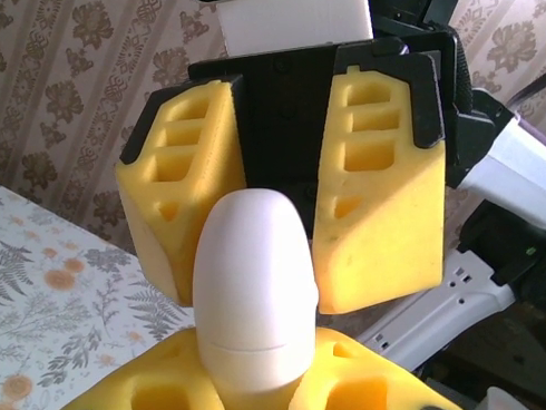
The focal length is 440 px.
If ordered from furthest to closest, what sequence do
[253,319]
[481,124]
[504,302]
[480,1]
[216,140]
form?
[480,1], [504,302], [481,124], [216,140], [253,319]

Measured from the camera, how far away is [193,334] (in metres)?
0.08

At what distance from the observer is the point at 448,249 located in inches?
29.90

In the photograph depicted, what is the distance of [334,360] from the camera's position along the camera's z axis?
7.6 centimetres

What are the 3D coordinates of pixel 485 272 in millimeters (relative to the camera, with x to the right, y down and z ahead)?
(204, 65, 428)

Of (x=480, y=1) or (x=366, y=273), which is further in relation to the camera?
(x=480, y=1)

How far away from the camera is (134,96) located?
684 mm

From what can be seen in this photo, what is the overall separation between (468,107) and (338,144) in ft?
0.55

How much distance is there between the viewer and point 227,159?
0.11m

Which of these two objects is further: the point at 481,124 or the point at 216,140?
the point at 481,124

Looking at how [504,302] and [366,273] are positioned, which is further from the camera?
[504,302]

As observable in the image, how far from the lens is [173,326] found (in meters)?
0.62

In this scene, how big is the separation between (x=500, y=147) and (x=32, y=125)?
2.306ft

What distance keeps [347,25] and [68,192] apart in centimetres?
72.1

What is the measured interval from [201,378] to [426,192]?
0.06m

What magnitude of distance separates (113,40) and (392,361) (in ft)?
1.94

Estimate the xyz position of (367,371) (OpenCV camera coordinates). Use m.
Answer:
(0.015, 0.027, 0.072)

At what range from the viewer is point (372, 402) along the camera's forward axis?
0.07 m

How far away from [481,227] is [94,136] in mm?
591

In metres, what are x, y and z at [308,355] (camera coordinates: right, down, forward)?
(0.006, 0.025, 0.072)

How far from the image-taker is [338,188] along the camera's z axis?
0.09m

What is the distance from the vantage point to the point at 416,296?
45.5cm

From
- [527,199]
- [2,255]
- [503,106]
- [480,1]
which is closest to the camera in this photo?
[503,106]
